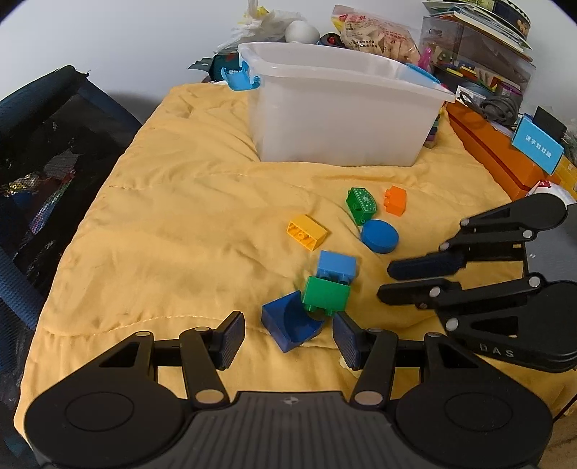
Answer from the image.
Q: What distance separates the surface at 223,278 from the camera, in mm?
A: Roughly 201 millimeters from the viewpoint.
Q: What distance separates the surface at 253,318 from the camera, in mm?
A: Roughly 183 millimeters from the viewpoint.
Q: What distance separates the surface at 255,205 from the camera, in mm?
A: Roughly 258 millimeters from the viewpoint.
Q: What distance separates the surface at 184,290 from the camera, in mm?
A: Roughly 190 millimeters from the viewpoint.
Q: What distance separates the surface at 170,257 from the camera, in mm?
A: Roughly 207 millimeters from the viewpoint.
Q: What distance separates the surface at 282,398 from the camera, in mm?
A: Roughly 61 millimeters from the viewpoint.
